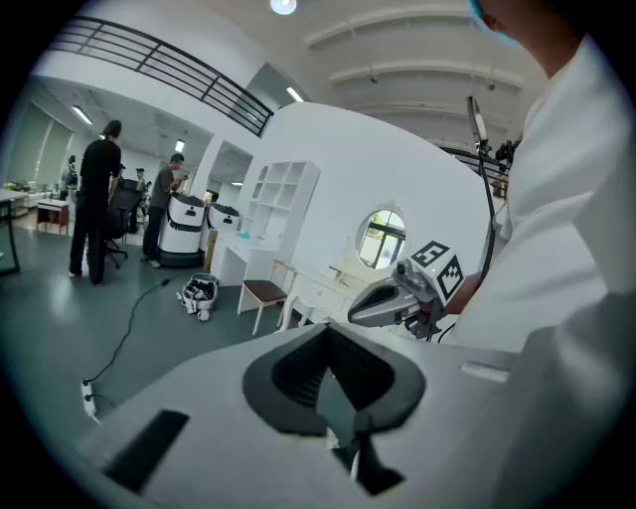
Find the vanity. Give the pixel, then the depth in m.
[324, 287], 1.05 m
